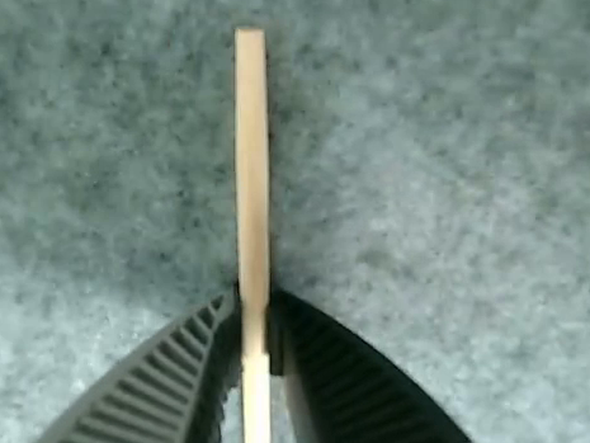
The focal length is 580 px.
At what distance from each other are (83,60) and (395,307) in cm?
8.1

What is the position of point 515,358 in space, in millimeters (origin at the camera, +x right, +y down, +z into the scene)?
(45, 28, 119)

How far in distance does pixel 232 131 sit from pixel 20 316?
0.200 feet

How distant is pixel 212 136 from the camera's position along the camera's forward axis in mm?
124

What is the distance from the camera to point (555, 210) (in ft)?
0.36

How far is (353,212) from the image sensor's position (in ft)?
0.41

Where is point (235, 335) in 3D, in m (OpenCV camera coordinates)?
(-0.012, 0.023, 0.117)

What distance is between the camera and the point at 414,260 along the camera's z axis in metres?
0.12

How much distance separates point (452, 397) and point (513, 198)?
4.5cm

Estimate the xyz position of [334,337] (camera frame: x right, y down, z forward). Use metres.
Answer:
(0.007, 0.021, 0.106)

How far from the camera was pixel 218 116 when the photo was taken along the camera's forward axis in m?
0.12

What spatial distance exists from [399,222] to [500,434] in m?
0.05

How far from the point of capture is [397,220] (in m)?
0.12

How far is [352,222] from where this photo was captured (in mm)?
124

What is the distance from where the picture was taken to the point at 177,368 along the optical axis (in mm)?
100

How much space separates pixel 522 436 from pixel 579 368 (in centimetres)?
2.1

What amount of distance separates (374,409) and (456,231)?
0.05 m

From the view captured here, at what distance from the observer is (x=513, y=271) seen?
0.11 meters
